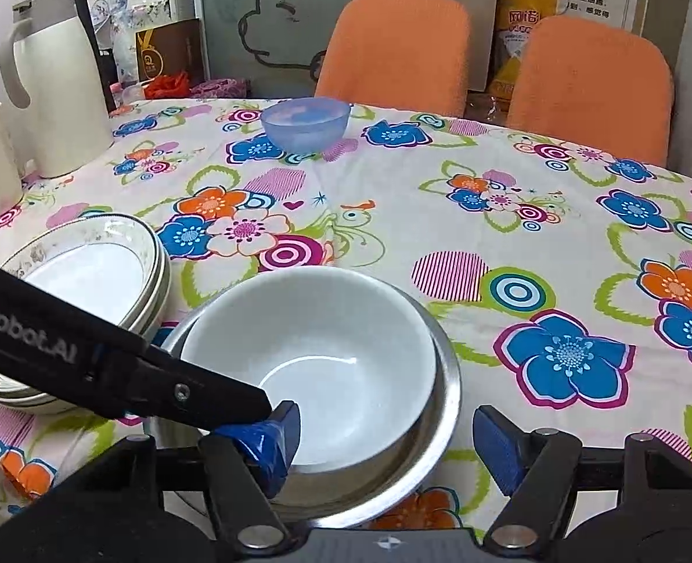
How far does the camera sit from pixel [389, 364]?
It's about 19.5 centimetres away.
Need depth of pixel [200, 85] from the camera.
Maybe 166.7 centimetres.
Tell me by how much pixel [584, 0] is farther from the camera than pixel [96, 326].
Pixel [584, 0] is farther by 92.6 centimetres.
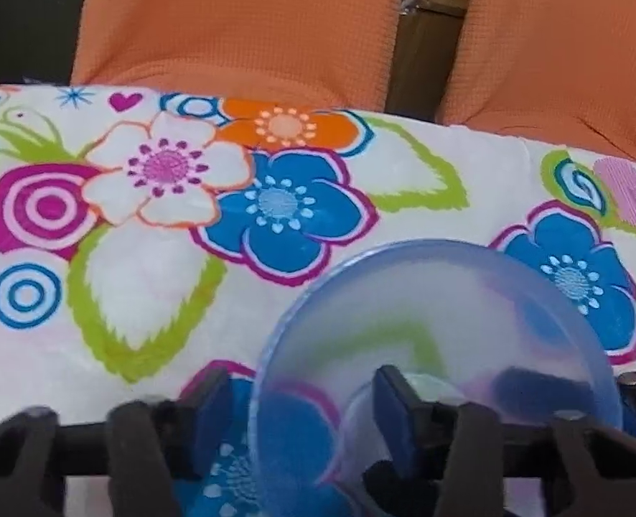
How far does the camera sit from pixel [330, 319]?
It's about 15.2 centimetres away.
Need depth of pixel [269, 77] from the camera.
Maybe 65.1 centimetres.
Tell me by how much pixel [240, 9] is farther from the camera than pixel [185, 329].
Pixel [240, 9] is farther by 42.2 centimetres.
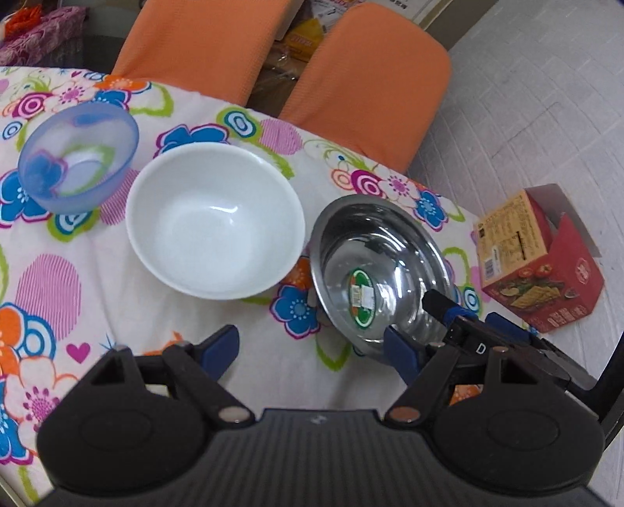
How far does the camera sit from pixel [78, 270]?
It's about 15.0 centimetres away.
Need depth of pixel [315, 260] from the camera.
Maybe 19.6 centimetres.
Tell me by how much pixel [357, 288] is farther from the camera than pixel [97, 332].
Pixel [357, 288] is farther by 11.7 centimetres.
